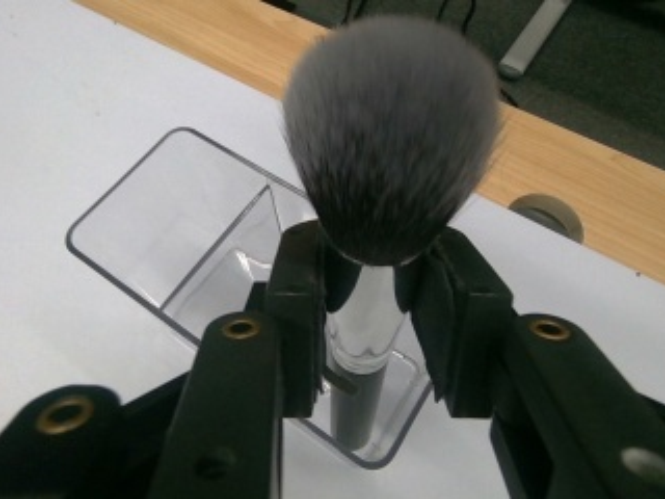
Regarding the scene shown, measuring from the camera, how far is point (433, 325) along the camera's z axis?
0.088 m

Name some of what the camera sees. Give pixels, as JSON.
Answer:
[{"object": "makeup brush", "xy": [389, 136]}]

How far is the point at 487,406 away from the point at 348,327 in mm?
33

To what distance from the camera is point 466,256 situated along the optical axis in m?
0.088

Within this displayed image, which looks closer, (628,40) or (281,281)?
(281,281)

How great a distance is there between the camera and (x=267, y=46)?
0.362 metres

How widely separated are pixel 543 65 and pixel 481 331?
145.9 centimetres

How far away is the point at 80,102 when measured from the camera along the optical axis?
1.025 ft

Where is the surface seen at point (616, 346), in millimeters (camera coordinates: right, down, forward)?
(147, 50, 233)

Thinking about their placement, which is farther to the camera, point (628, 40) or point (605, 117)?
point (628, 40)

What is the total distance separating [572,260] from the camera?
0.254 meters

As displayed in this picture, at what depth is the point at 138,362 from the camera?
0.233 m

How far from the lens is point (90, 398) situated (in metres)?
0.061

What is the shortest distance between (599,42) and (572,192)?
135.0 cm

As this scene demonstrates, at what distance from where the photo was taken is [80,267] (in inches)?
10.13

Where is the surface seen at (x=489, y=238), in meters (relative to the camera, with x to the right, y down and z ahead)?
(0.091, -0.007, 0.261)

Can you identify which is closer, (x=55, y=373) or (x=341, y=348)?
(x=341, y=348)

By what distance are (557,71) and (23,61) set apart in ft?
4.433
